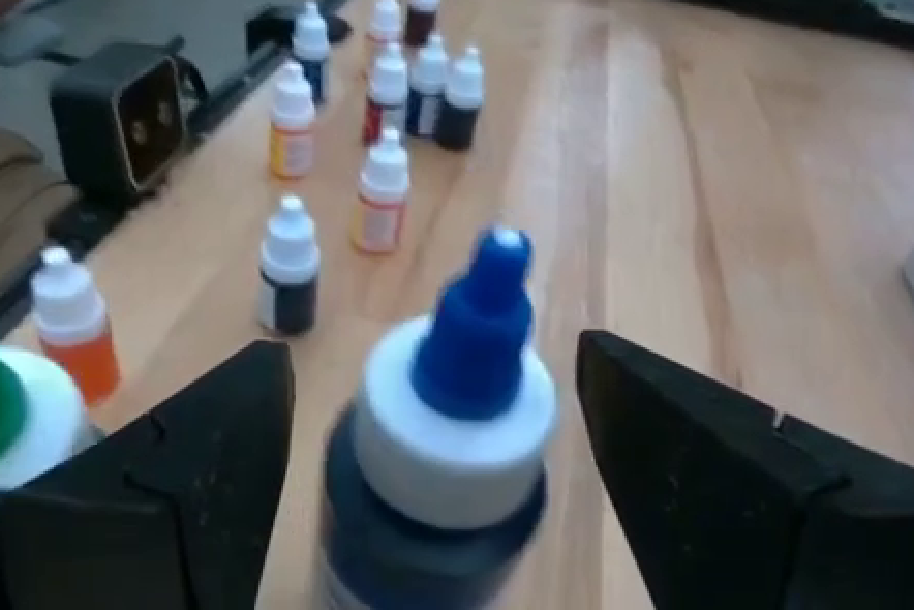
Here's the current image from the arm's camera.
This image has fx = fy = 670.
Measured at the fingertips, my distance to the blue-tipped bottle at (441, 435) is 1 in.
